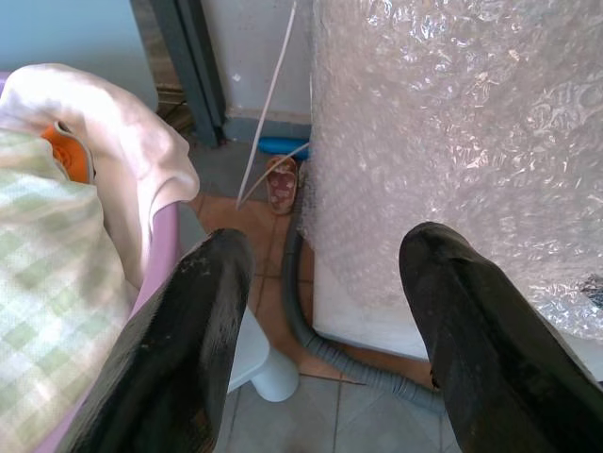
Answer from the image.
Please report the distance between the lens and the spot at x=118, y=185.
That's 27.0 cm.
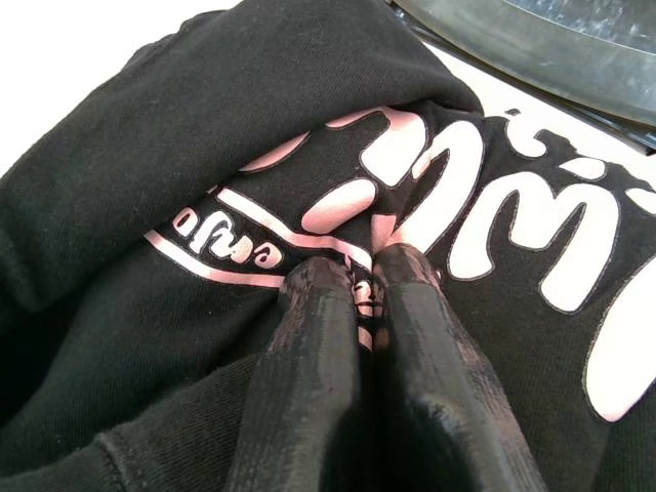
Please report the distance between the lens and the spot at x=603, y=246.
That's 9.8 cm.
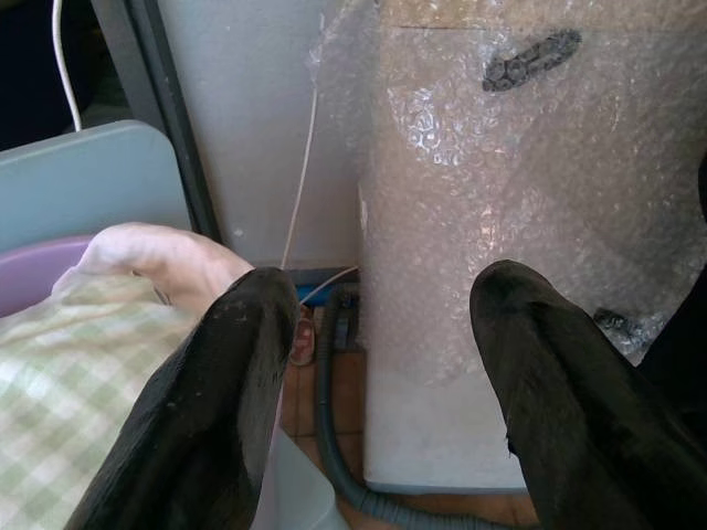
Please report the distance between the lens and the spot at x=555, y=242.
That's 32.0 cm.
